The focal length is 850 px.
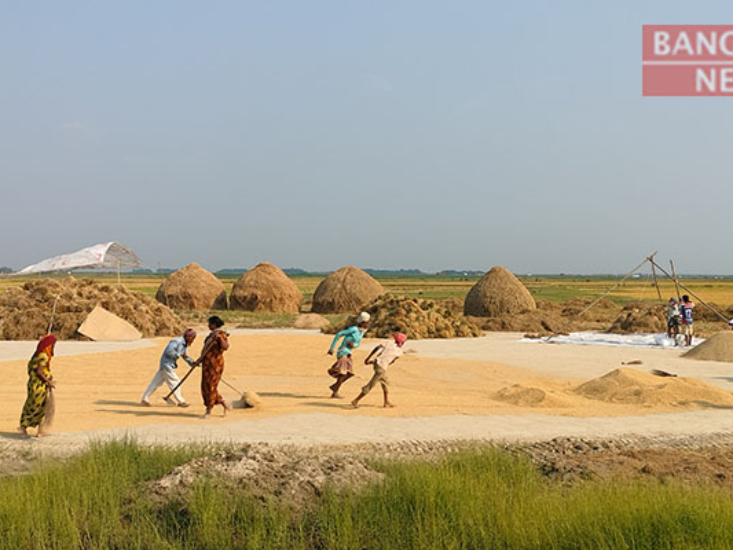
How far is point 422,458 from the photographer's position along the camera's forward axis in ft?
27.4

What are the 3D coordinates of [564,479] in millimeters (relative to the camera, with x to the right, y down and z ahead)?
(1707, 1761, 7230)

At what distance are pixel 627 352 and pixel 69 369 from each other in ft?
43.5

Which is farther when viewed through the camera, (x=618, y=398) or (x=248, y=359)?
(x=248, y=359)

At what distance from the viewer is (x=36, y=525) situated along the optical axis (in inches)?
245

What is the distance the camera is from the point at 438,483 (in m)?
6.52

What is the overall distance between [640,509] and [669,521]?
0.26 meters

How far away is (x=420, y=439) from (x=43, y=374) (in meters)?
4.18

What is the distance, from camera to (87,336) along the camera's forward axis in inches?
944

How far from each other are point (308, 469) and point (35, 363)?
392 centimetres

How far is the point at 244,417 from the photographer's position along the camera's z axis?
1097 centimetres

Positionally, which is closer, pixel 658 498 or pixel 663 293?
pixel 658 498

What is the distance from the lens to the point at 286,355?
19346 millimetres

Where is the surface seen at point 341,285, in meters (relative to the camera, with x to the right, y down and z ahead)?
(-1.07, 0.45, 37.16)

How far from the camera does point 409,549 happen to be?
589 cm

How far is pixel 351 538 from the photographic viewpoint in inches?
237

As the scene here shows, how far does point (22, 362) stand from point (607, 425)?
12.5 m

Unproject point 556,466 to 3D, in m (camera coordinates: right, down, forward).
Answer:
(1.74, 1.76, 7.68)

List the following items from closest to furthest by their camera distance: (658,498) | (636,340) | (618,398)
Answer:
1. (658,498)
2. (618,398)
3. (636,340)

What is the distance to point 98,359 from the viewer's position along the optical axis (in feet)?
61.1

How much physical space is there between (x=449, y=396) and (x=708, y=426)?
422 cm

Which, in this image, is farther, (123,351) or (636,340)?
(636,340)

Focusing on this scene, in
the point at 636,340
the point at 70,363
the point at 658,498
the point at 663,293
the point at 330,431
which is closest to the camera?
the point at 658,498
